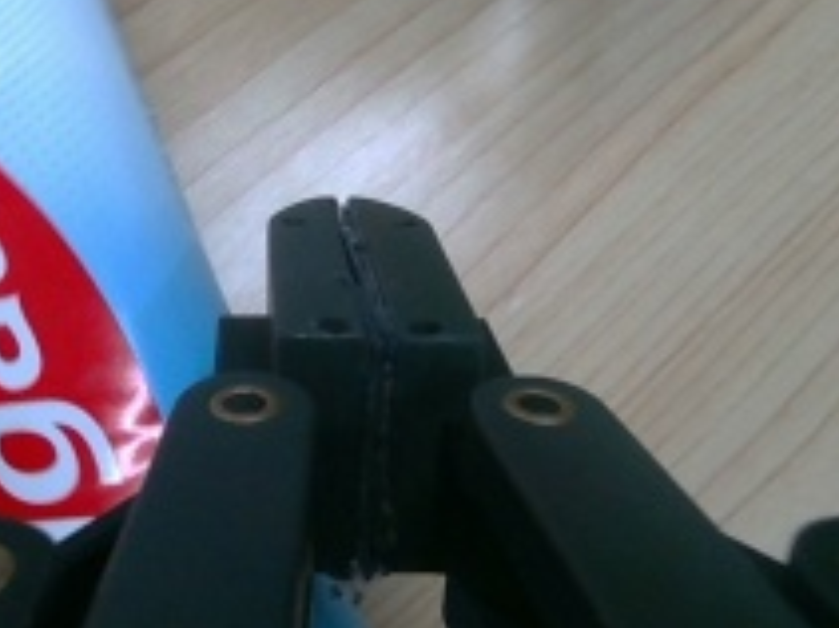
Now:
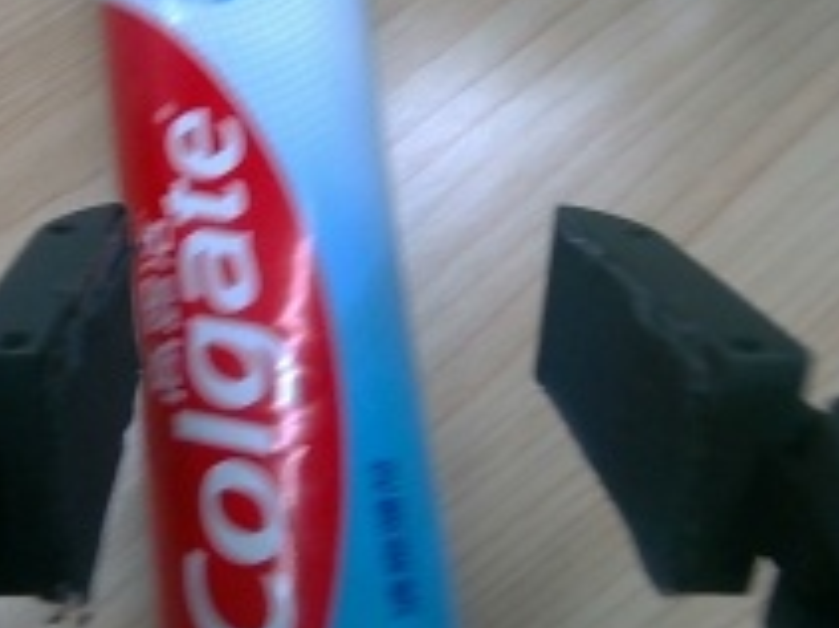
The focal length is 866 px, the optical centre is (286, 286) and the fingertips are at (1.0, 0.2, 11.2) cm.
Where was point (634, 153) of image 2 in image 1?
[443, 199]
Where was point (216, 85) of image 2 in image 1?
out of view
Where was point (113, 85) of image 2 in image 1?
out of view
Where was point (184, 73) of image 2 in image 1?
out of view
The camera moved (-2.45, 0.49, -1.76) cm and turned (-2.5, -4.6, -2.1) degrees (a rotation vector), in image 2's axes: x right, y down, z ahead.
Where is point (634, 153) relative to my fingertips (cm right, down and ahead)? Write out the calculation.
Match in image 1: (443, 199)
Lens distortion: small
With the camera's turn undone = (443, 199) rotated by (2.5, 4.6, 2.1) degrees = (521, 166)
Shift in x = 521 − 634 = -113 px
Pixels from centre = 521 − 286 = 235 px
Depth = (focal length × move right − pixels from centre × move ahead) ÷ shift = (866 × (-2.45) − 235 × (-1.76)) ÷ (-113) = (-2121.7 − (-413.6)) ÷ (-113) = -1708.1 ÷ (-113) = 15.1 cm
Right of the camera = (x − centre x) × depth ÷ focal length = (634 − 286) × 15.1 ÷ 866 = 6.1 cm
Down from the camera = (y − centre y) × depth ÷ focal length = (153 − 286) × 15.1 ÷ 866 = -2.3 cm
From the fingertips = (right, down, depth) − fingertips = (6.1, -2.3, 15.1) − (1.0, 0.2, 11.2) = (5.1, -2.5, 3.9) cm
If I closed now, would that point be between the fingertips? no
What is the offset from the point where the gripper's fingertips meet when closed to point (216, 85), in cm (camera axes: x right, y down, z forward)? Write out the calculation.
Match in image 1: out of view, so can't triangulate
Depth by eye ≈ 12.0 cm
Right of the camera = (x − centre x) × depth ÷ focal length = (216 − 286) × 12.0 ÷ 866 = -1.0 cm
Down from the camera = (y − centre y) × depth ÷ focal length = (85 − 286) × 12.0 ÷ 866 = -2.8 cm
From the fingertips = (right, down, depth) − fingertips = (-1.0, -2.8, 12.0) − (1.0, 0.2, 11.2) = (-2.0, -3.0, 0.8) cm
If I closed now, would that point be between the fingertips? no
